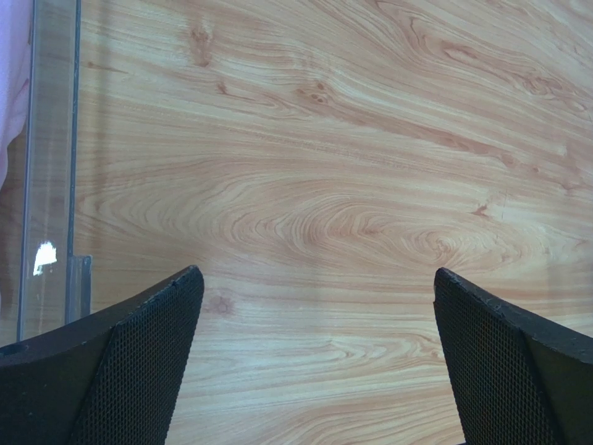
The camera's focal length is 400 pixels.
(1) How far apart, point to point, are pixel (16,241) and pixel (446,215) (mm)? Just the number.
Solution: 311
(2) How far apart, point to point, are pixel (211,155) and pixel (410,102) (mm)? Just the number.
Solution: 189
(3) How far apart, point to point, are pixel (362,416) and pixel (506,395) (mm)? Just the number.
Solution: 223
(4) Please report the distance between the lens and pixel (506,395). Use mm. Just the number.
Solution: 88
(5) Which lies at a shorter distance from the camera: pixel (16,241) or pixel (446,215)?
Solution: pixel (16,241)
